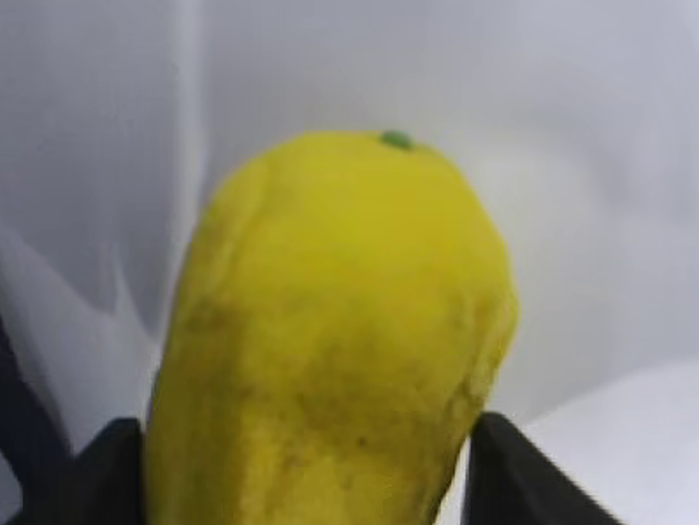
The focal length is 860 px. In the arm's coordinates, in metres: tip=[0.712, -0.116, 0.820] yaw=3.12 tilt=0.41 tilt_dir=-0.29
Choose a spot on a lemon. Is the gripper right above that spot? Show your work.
Lemon: at (329, 381)
Going straight down, the gripper lands at: (299, 475)
Gap right in the picture ≈ 0.009 m
Gap up in the picture ≈ 0.020 m
Picture right, in the arm's axes = (cos(yaw), sin(yaw)) = (cos(3.12), sin(3.12)) = (-1.000, 0.022)
Picture up, in the arm's axes = (-sin(yaw), cos(yaw)) = (-0.022, -1.000)
Move = gap right × picture right + gap up × picture up = 0.009 × (-1.000, 0.022) + 0.020 × (-0.022, -1.000) = (-0.009, -0.020) m
Goal = tip + move = (0.712, -0.116) + (-0.009, -0.020) = (0.703, -0.136) m
Distance to move = √((-0.009)² + (-0.020)²) = 0.022 m
Lined up (within 0.02 m)? 0.022 ≥ 0.02, so no
